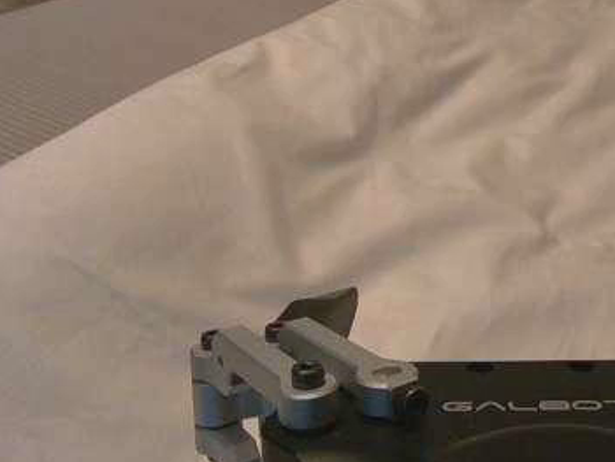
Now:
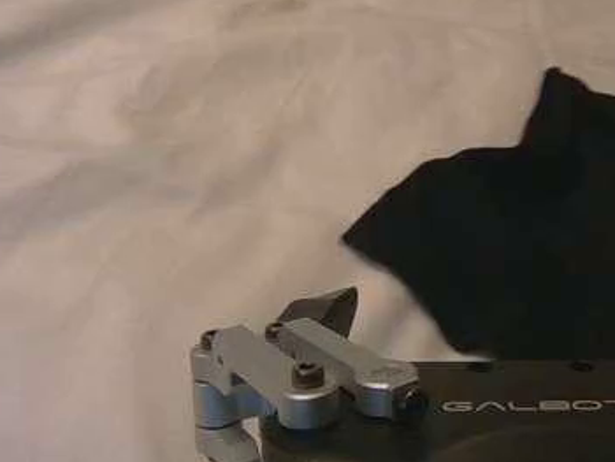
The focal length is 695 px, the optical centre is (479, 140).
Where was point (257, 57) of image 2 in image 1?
[522, 315]
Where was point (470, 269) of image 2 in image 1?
out of view
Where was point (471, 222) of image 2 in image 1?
out of view
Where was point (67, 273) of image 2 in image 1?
out of view
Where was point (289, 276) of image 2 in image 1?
out of view
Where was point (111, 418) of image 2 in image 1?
out of view
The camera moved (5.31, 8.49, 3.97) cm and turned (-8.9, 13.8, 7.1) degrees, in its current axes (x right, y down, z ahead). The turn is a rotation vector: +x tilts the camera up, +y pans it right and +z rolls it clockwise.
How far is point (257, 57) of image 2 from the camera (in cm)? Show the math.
Same point in image 1: (522, 315)
Lens distortion: small
Without the rotation = (522, 315) rotated by (8.9, -13.8, -7.1) degrees = (369, 209)
Parallax in y = 209 - 57 = 152 px
Pixels from centre = 209 - 140 = 69 px
Depth = (focal length × move down - pixels from centre × move ahead) / parallax = (695 × 8.49 - 69 × 3.97) / 152 = (5900.55 - 273.93) / 152 = 5626.62 / 152 = 37.0 cm
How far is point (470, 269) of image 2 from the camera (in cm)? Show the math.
Same point in image 1: out of view, so can't triangulate
Depth ≈ 26.3 cm
